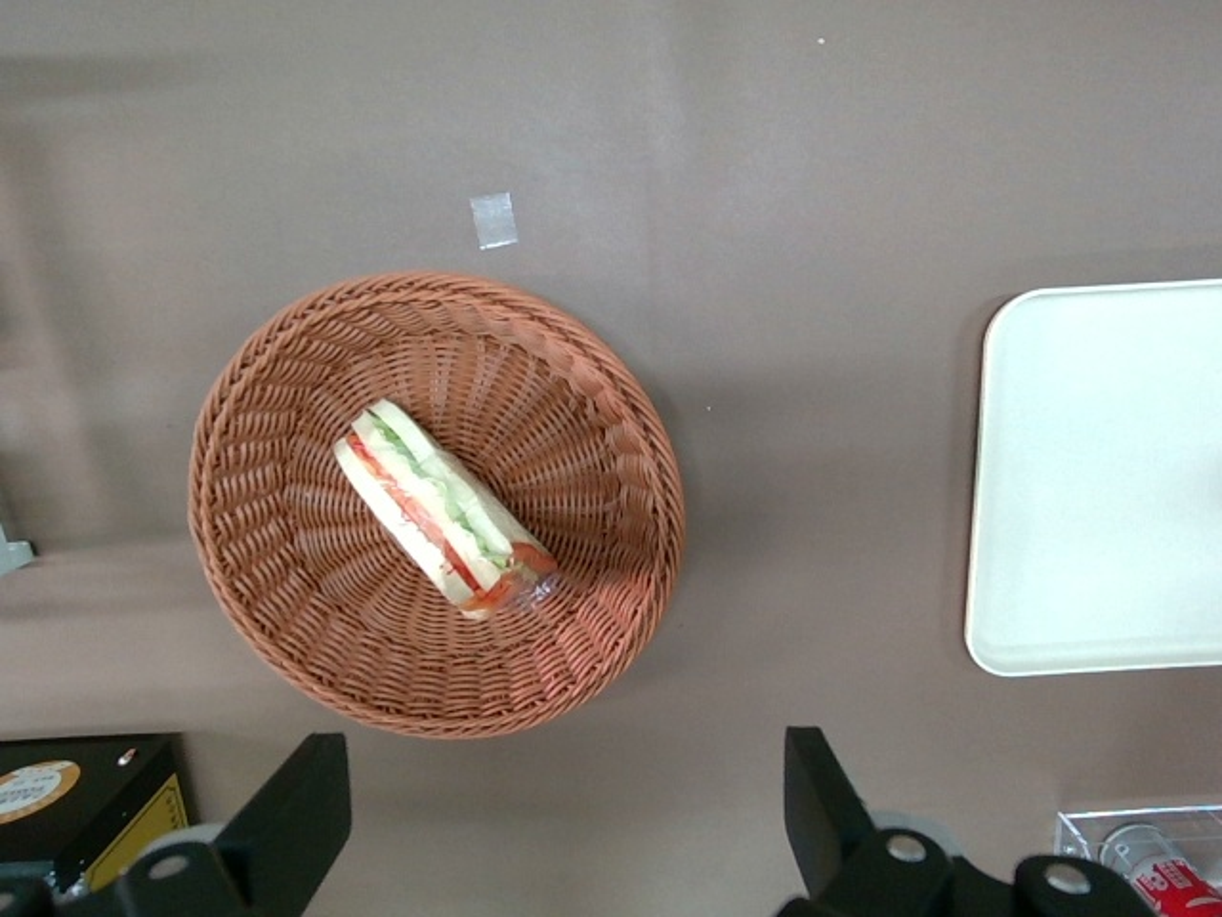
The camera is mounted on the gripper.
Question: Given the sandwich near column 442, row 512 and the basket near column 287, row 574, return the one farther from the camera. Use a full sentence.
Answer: Of the sandwich near column 442, row 512 and the basket near column 287, row 574, the more distant from the viewpoint is the basket.

